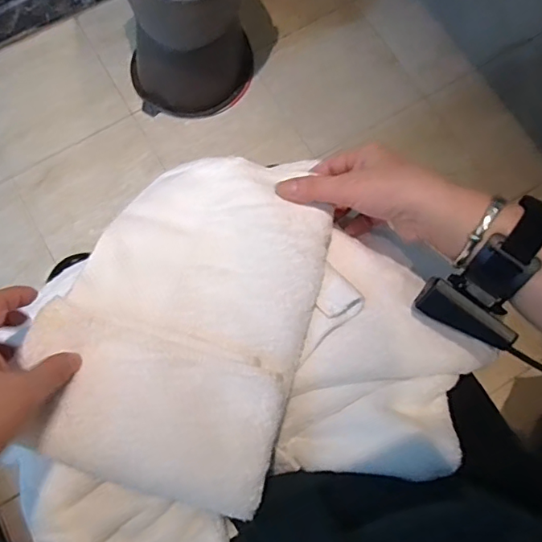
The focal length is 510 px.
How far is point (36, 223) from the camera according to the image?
1.056 metres

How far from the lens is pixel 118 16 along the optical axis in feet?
3.767

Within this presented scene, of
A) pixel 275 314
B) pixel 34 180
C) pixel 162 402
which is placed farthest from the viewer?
pixel 34 180

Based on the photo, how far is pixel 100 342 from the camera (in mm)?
358

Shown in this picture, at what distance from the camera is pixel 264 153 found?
1.103m

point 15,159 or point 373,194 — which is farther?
point 15,159

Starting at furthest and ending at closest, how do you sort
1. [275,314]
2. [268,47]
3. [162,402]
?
1. [268,47]
2. [275,314]
3. [162,402]

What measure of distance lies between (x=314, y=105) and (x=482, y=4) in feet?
1.685

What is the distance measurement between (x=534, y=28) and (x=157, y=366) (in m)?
1.318

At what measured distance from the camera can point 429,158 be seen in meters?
1.141

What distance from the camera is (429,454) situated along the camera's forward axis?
1.214 ft

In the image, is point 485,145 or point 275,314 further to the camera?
point 485,145

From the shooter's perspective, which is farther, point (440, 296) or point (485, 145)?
point (485, 145)

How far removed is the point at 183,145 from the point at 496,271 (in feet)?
2.777

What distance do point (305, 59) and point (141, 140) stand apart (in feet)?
1.412

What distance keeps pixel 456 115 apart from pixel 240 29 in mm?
514

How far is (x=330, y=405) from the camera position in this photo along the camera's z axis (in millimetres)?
396

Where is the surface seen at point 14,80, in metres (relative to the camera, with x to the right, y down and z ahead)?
(-0.596, -0.443, 1.128)

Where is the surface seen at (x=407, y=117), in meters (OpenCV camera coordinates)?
(0.298, -0.338, 1.146)

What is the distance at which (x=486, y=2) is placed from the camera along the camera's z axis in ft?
4.199

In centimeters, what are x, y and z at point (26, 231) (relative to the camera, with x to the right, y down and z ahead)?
(-52.5, -8.5, 105.1)

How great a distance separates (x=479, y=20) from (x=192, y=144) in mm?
786

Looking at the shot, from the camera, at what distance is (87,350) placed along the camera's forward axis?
35.6 cm
